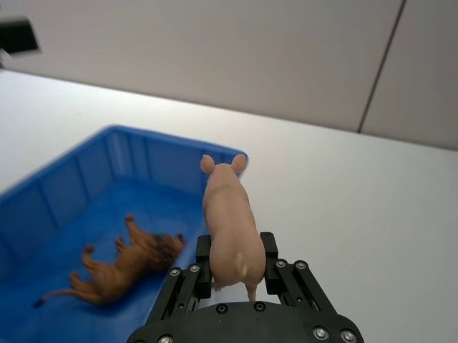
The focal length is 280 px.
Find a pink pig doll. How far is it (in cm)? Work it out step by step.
Position in the image: (230, 214)
Endpoints: (208, 230), (256, 225)
Size in the image = √((256 - 208)² + (230 - 225)²) = 48 px
Actual size ≈ 2.7 cm
Depth = focal length × actual size / size in the image = 280 × 2.7 / 48 = 15.8 cm
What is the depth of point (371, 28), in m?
0.436
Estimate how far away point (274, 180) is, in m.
0.394
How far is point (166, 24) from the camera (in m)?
0.528
